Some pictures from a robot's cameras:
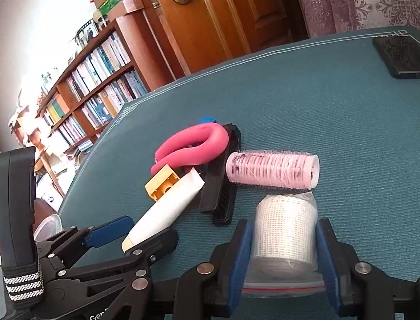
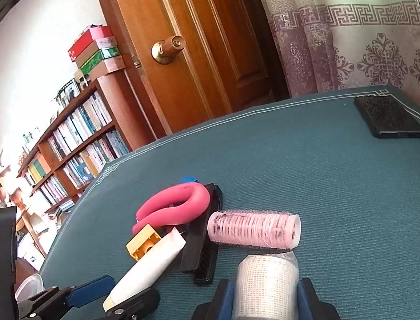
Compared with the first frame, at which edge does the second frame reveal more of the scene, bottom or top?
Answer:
Top.
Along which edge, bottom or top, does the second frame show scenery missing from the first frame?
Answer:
Top.
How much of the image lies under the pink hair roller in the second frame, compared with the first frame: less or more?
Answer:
Less.
